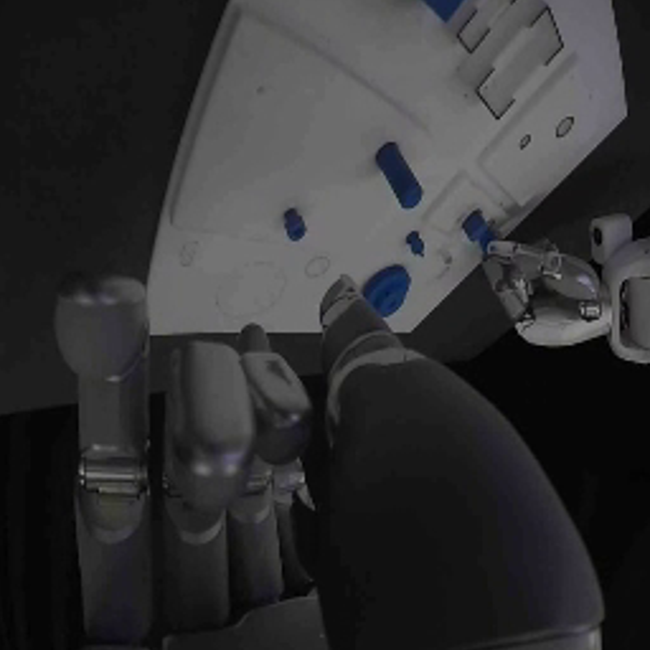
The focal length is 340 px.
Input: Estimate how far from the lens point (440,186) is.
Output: About 11.3 in.
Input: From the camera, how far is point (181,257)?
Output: About 9.2 in.
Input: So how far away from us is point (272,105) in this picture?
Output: About 6.6 in.
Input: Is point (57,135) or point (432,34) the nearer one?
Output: Point (57,135).
